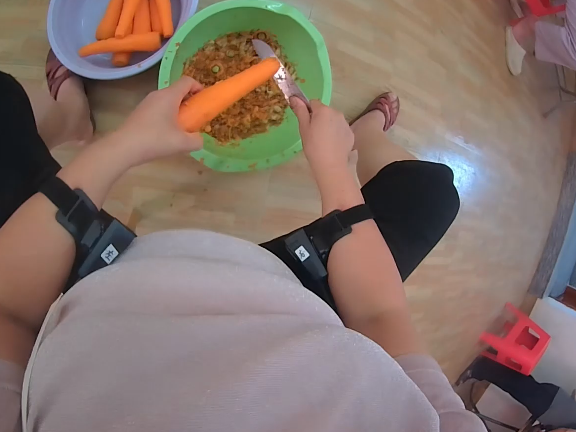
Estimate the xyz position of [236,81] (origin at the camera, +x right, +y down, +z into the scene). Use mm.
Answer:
(-64, -163, 342)

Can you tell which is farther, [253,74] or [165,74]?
[165,74]

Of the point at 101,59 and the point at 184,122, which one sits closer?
the point at 184,122

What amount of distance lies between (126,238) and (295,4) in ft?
2.23

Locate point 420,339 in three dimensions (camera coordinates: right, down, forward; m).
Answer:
(0.648, 0.624, 1.321)

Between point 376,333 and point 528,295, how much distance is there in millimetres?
2442

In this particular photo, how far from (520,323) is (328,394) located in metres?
2.33

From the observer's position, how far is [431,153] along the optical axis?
0.94 m

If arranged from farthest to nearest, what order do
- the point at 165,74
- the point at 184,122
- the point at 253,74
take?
the point at 165,74 > the point at 253,74 > the point at 184,122

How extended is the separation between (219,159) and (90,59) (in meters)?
0.35

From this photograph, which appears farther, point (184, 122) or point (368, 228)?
point (368, 228)

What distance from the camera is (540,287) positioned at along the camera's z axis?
184.1cm

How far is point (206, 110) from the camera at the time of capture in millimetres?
327

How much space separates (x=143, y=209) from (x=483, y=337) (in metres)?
2.15

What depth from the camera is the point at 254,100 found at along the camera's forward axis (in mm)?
634

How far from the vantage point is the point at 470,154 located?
1.02m

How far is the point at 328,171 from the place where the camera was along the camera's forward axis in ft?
1.23

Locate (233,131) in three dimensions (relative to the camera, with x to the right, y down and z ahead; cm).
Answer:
(-12.0, -18.3, 64.0)

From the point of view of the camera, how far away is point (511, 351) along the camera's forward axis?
1.55 metres

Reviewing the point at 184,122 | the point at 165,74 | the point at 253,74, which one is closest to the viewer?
the point at 184,122

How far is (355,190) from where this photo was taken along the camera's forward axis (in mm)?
384

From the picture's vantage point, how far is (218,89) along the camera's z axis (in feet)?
1.09

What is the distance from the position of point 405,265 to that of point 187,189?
48.8 centimetres
